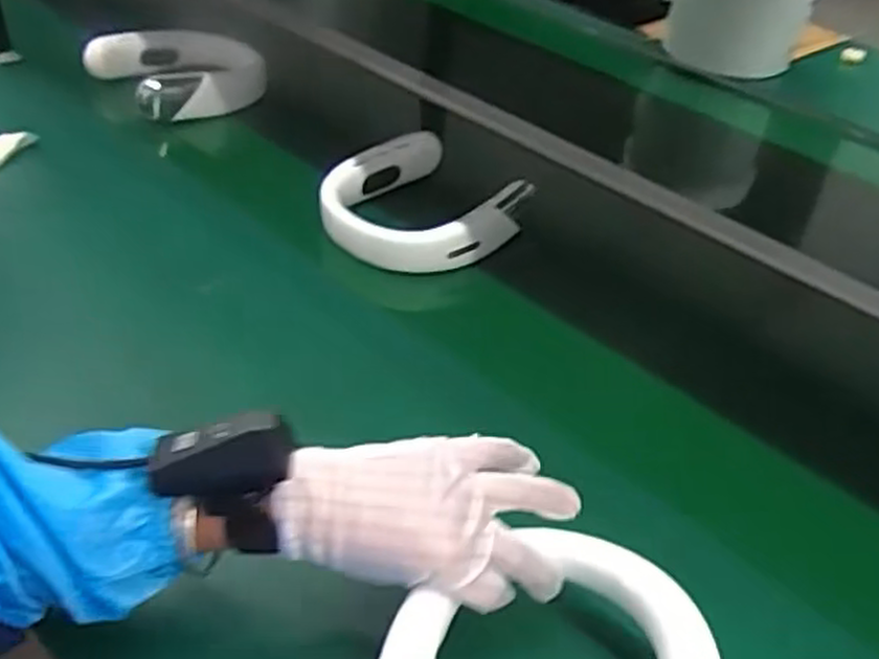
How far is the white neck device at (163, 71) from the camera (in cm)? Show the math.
Endpoints: (83, 69), (267, 69)
Real size ≈ 24.5 cm
Size in pixels = 267 - 83 = 184 px
Focal length ≈ 800 px
Distance = focal length * real size / size in pixels = 800 * 24.5 / 184 = 106.5 cm
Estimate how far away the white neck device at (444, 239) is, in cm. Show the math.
Endpoints: (318, 193), (532, 193)
Real size ≈ 22.9 cm
Size in pixels = 532 - 318 = 214 px
Distance = focal length * real size / size in pixels = 800 * 22.9 / 214 = 85.6 cm
